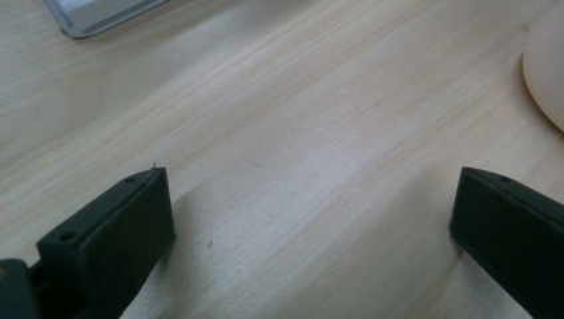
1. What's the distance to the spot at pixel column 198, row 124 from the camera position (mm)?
115
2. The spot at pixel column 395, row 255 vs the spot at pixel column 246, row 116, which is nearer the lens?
spot at pixel column 395, row 255
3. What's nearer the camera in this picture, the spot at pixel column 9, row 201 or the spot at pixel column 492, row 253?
spot at pixel column 492, row 253
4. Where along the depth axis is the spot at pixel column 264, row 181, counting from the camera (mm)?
104
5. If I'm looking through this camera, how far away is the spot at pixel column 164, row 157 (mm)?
108
